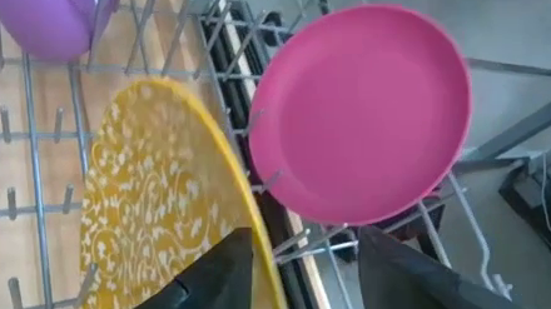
Input: Are the gripper and the yellow patterned plate near (152, 204) aligned to within 4 centimetres?
Options: No | Yes
Output: No
Input: How far does the yellow patterned plate near (152, 204) lie from the point of view of this shot?
Options: 8 centimetres | 17 centimetres | 73 centimetres | 36 centimetres
Output: 17 centimetres
